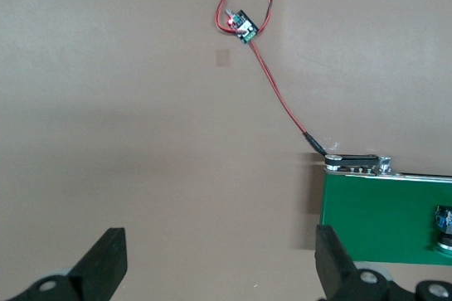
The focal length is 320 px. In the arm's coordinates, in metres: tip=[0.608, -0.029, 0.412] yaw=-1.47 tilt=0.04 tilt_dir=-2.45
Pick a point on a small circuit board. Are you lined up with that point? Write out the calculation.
Small circuit board: at (239, 21)
Going straight down, the gripper lands at: (232, 118)
Gap right in the image ≈ 0.016 m
Gap up in the image ≈ 0.169 m
Image right, in the arm's axes = (cos(yaw), sin(yaw)) = (cos(-1.47), sin(-1.47)) = (0.101, -0.995)
Image up, in the arm's axes = (-sin(yaw), cos(yaw)) = (0.995, 0.101)
Move = gap right * image right + gap up * image up = 0.016 * (0.101, -0.995) + 0.169 * (0.995, 0.101) = (0.170, 0.001) m
Target = tip + move = (0.608, -0.029) + (0.170, 0.001) = (0.778, -0.028) m
Distance to move = sqrt(0.170^2 + 0.001^2) = 0.170 m
Lined up (within 0.02 m)? 0.170 >= 0.02, so no
